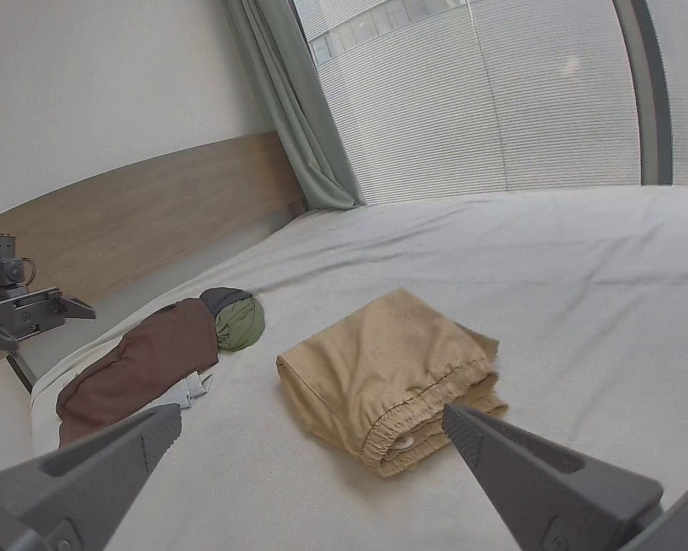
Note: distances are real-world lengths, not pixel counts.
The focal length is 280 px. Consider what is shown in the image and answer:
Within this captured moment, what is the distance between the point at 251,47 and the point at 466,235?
4.273 ft

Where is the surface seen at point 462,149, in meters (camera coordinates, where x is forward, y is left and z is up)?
(1.122, -0.524, 0.533)

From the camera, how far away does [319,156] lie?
1.287m

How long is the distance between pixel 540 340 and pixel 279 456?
359 millimetres

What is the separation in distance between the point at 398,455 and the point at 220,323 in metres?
0.450

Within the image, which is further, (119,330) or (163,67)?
(163,67)

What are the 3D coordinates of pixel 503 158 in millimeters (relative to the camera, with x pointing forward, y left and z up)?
(1053, -676, 477)

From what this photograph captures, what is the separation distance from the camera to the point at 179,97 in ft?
3.121

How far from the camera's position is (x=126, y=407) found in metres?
0.372

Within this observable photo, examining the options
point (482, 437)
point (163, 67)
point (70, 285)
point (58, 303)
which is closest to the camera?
point (482, 437)

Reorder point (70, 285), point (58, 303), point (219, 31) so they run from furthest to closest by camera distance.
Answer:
1. point (219, 31)
2. point (70, 285)
3. point (58, 303)

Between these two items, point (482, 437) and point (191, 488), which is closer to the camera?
point (482, 437)

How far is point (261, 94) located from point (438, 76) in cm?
84.4

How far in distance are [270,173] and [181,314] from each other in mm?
961

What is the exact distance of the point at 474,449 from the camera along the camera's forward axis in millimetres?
79

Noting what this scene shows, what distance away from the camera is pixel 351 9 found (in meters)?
1.017

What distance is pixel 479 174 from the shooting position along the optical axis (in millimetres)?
1131

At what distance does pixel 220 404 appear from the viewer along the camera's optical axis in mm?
383

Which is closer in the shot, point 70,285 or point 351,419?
point 351,419

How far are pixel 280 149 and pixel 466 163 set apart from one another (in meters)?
0.912

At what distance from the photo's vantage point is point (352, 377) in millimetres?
299

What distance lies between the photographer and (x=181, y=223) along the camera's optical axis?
3.162 ft

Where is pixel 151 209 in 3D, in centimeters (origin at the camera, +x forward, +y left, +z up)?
(86.4, 69.3, 23.7)
